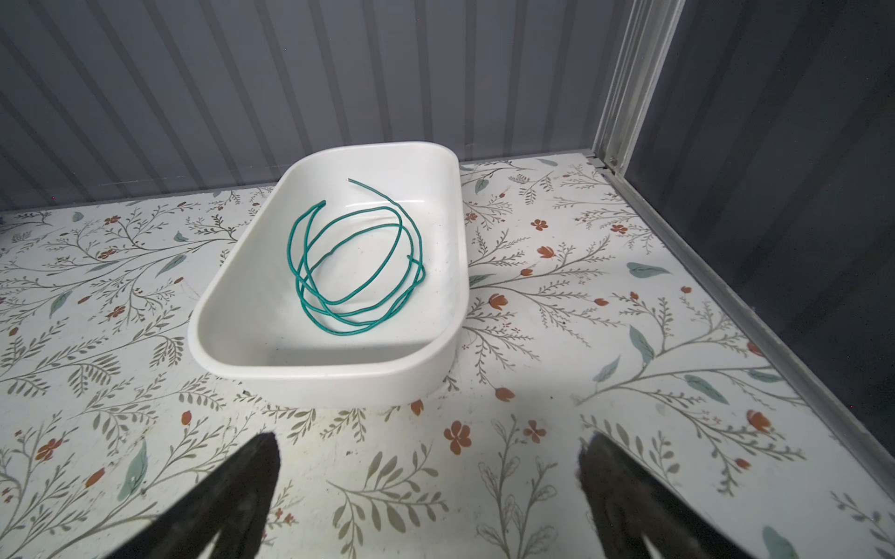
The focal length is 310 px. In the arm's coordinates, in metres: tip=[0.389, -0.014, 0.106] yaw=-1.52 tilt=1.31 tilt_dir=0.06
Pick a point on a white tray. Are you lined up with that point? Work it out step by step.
White tray: at (256, 340)
Going straight down, the gripper lands at: (438, 530)
Offset right in the image ≈ -0.125 m
Offset up in the image ≈ 0.101 m
Image right, in the arm's axes = (cos(yaw), sin(yaw)) = (cos(-1.52), sin(-1.52)) = (0.051, -0.999)
Image up, in the arm's axes = (-sin(yaw), cos(yaw)) = (0.999, 0.051)
Move = offset right · image right + offset up · image up = -0.125 · (0.051, -0.999) + 0.101 · (0.999, 0.051) = (0.095, 0.130) m
Target = tip + move = (0.389, -0.014) + (0.095, 0.130) = (0.484, 0.116) m
Length of the move = √(0.095² + 0.130²) = 0.161 m
Lined up (within 0.02 m)? 0.161 ≥ 0.02, so no
